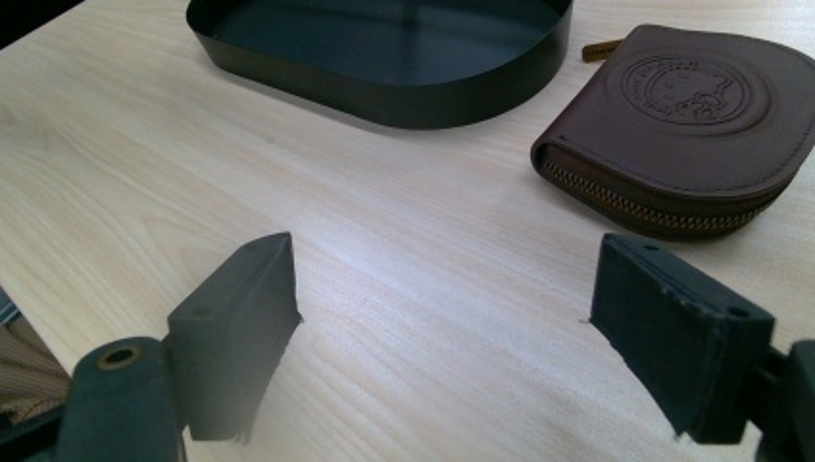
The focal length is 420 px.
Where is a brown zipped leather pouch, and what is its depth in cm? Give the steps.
Location: (685, 126)
Edge pixels: (601, 69), (784, 186)
Size in pixels = sqrt((784 - 601)^2 + (186 - 69)^2) = 217 px
Physical size ≈ 8.6 cm
Depth = focal length * physical size / size in pixels = 420 * 8.6 / 217 = 16.6 cm
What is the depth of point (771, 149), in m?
0.150
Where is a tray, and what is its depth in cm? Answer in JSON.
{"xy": [385, 58], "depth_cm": 27.5}
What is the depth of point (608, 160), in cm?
16.1
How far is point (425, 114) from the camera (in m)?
0.221
